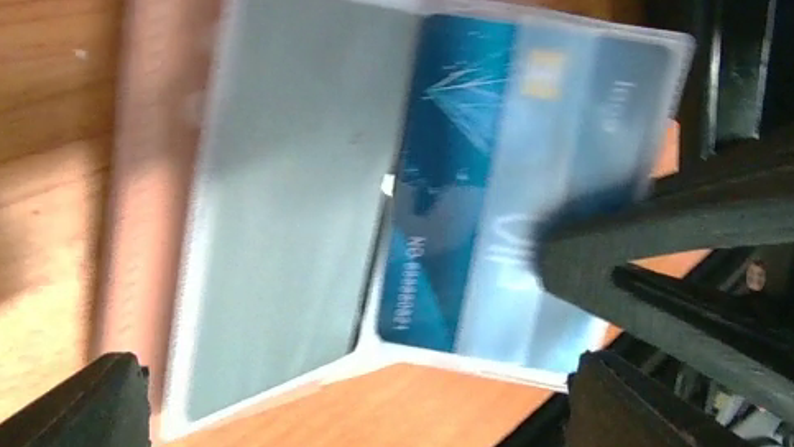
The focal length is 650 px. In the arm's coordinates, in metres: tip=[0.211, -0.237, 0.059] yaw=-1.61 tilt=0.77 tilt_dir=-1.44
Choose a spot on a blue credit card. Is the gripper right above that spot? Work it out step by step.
Blue credit card: at (536, 122)
Where the gripper would land: (210, 291)
Error right in the image: about 0.071 m
Error up in the image: about 0.025 m
Image right, in the arm's axes = (cos(yaw), sin(yaw)) = (cos(-1.61), sin(-1.61)) = (-0.039, -0.999)
Image up, in the arm's axes = (-sin(yaw), cos(yaw)) = (0.999, -0.039)
Move = error right * image right + error up * image up = 0.071 * (-0.039, -0.999) + 0.025 * (0.999, -0.039) = (0.022, -0.072) m
Target = tip + move = (0.211, -0.237) + (0.022, -0.072) = (0.233, -0.309) m
Distance to move = sqrt(0.022^2 + (-0.072)^2) = 0.075 m
Lined up (within 0.02 m)? 0.075 >= 0.02, so no
